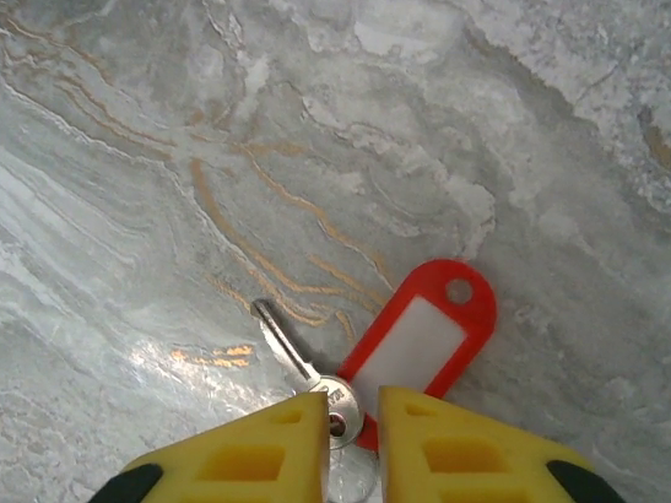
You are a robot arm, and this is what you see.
Is pulling the red plastic tag near <427, 329> to the right in the photo a way to move it away from the small silver key near <298, 360>?

yes

If the gripper were lined up over the red plastic tag near <427, 329> but meant to reach the small silver key near <298, 360>, which way should it shift in the image, right or left?

left

